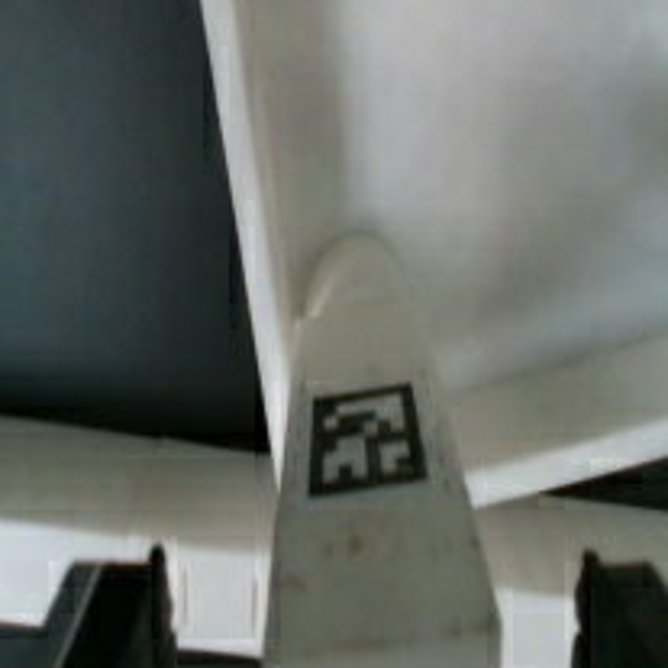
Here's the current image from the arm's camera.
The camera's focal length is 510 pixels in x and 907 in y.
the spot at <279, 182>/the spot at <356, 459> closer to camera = spot at <356, 459>
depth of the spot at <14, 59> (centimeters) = 14.0
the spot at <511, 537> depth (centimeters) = 15.9
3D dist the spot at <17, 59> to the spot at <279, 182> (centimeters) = 7.4
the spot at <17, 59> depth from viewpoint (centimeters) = 14.0
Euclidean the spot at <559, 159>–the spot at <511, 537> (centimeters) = 6.5
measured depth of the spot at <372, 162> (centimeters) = 14.2
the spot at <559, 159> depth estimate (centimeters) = 14.2
